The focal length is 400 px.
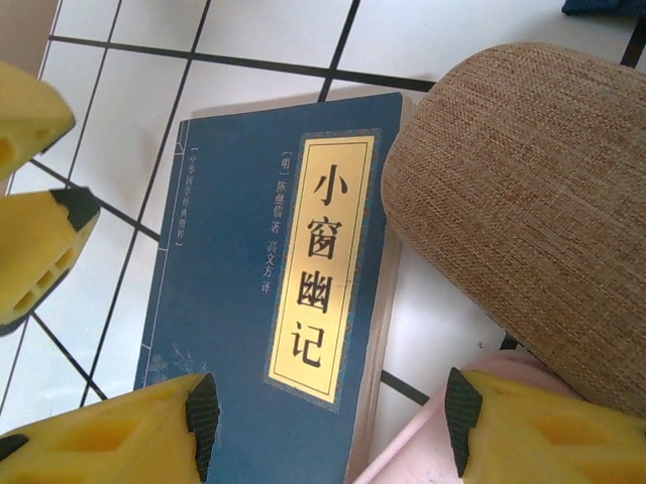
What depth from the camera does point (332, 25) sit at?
167mm

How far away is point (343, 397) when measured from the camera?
13.2cm

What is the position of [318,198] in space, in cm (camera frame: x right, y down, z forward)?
(-0.2, -1.8, 14.6)

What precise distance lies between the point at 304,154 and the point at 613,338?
0.365ft

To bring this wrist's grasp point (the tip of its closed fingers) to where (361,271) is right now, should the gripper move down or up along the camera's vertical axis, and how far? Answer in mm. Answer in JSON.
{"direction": "up", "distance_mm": 26}

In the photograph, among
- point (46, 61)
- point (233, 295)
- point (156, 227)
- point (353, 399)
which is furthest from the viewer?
point (46, 61)

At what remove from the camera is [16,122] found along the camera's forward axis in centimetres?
10.2

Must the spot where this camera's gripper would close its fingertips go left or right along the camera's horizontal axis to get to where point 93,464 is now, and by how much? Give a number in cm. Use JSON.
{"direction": "left", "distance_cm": 3.5}

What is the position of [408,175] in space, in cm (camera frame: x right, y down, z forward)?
(2.3, -1.9, 10.8)

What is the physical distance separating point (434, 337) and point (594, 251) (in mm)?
59

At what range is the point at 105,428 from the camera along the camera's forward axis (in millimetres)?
71

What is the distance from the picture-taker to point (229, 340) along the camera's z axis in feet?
0.539

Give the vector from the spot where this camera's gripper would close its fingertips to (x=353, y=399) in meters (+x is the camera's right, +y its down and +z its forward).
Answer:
(0.008, 0.016, 0.038)

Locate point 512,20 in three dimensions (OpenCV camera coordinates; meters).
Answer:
(0.061, -0.073, 0.127)

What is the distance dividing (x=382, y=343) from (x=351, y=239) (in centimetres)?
3.7

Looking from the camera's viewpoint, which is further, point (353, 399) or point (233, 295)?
point (233, 295)

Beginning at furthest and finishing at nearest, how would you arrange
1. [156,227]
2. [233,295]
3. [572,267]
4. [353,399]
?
1. [156,227]
2. [233,295]
3. [353,399]
4. [572,267]

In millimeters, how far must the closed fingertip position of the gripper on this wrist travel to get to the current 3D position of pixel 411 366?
48

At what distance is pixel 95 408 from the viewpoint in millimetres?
72

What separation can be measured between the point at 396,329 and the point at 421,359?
1.3 cm

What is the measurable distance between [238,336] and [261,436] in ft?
0.127

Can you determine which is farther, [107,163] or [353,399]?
[107,163]

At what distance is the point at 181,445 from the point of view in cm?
7.3

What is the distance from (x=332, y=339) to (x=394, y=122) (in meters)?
0.077

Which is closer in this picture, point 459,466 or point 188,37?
point 459,466

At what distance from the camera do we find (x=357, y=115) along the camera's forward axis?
13.9cm

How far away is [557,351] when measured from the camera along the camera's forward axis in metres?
0.085
